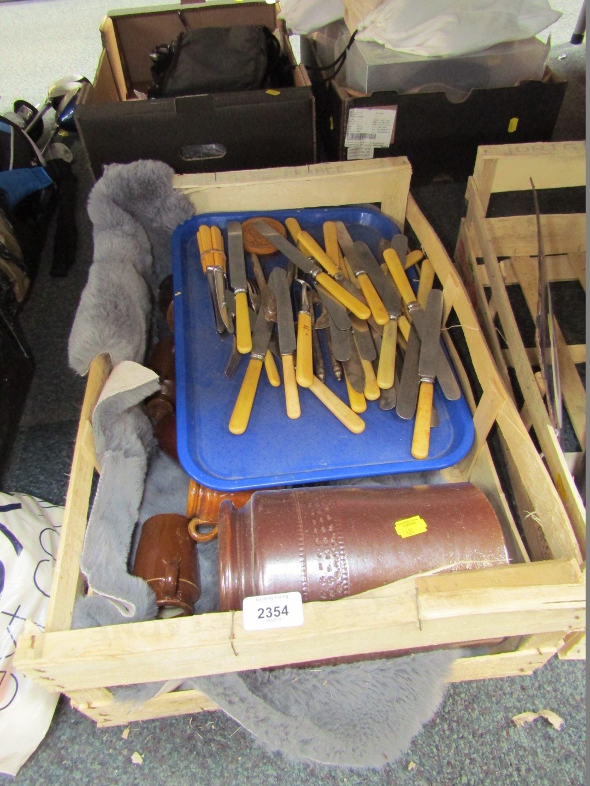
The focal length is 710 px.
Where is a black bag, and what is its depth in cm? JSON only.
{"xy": [219, 63], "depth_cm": 132.7}
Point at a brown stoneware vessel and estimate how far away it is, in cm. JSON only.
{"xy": [352, 537], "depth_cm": 70.3}
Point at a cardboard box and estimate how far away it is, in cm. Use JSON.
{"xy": [436, 123], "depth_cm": 134.1}
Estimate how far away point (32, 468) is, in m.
1.128
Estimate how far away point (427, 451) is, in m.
0.813
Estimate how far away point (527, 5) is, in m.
1.245
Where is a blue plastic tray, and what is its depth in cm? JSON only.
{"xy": [270, 421], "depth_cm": 84.9}
